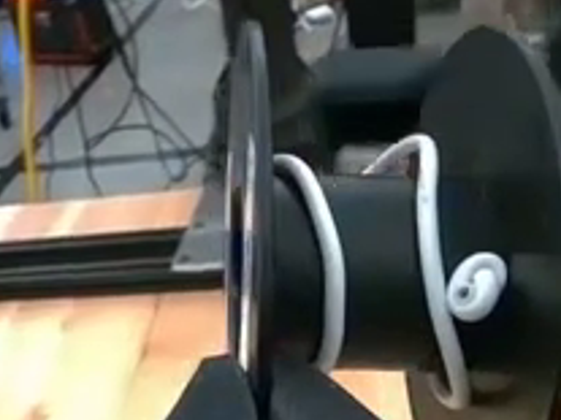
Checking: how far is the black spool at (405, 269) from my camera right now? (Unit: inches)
5.6in.
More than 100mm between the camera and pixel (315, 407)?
No.
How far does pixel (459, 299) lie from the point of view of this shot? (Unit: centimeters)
13.9cm.
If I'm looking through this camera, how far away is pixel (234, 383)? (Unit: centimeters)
9.3cm.
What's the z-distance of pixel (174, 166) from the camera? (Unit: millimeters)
2552mm.
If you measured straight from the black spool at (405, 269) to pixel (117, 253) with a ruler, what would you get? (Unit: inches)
25.2in.
